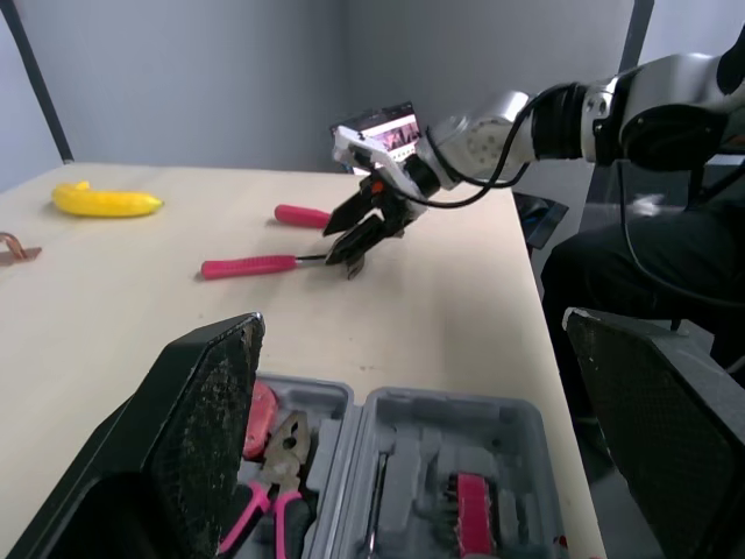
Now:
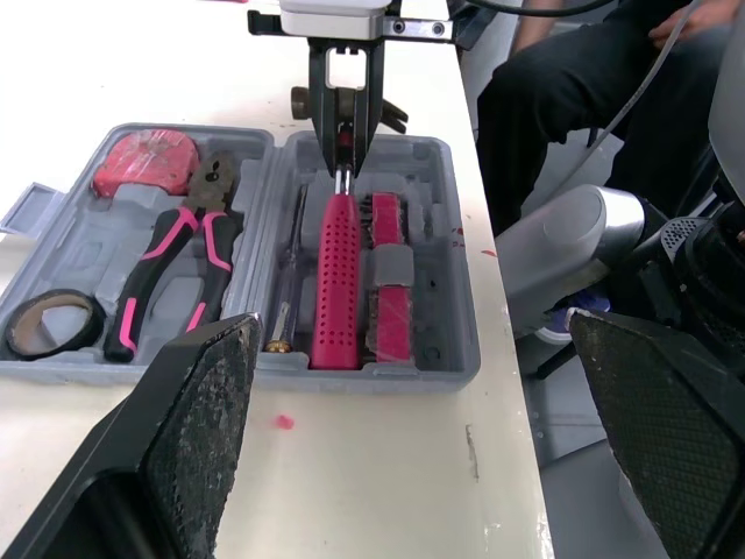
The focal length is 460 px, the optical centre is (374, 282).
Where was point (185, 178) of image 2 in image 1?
[262, 441]
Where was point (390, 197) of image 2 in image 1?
[478, 481]
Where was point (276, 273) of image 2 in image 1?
out of view
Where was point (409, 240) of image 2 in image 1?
[501, 546]
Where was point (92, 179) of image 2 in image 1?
hidden
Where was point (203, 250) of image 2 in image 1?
[271, 541]
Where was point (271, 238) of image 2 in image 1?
[346, 535]
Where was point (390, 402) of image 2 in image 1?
out of view
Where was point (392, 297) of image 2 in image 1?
out of view
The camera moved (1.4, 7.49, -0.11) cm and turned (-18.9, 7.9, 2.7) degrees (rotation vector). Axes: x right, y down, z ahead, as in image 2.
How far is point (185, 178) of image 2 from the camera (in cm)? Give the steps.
In image 1: (262, 441)
Lens distortion: small
Corrected for the turn = (262, 441) rotated by (18.9, -7.9, -2.7) degrees = (204, 293)
Shift in y = 293 - 178 = 115 px
Pixels from centre = 293 - 282 = 11 px
Depth = (focal length * move down - pixels from centre * move ahead) / shift = (460 * 7.49 - 11 * (-0.11)) / 115 = (3445.4 - (-1.21)) / 115 = 3446.61 / 115 = 30.0 cm
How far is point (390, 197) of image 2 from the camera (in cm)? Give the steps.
In image 1: (478, 481)
Lens distortion: small
Corrected for the turn = (478, 481) rotated by (18.9, -7.9, -2.7) degrees = (412, 313)
Shift in y = 313 - 197 = 116 px
Pixels from centre = 313 - 282 = 31 px
Depth = (focal length * move down - pixels from centre * move ahead) / shift = (460 * 7.49 - 31 * (-0.11)) / 116 = (3445.4 - (-3.41)) / 116 = 3448.81 / 116 = 29.7 cm
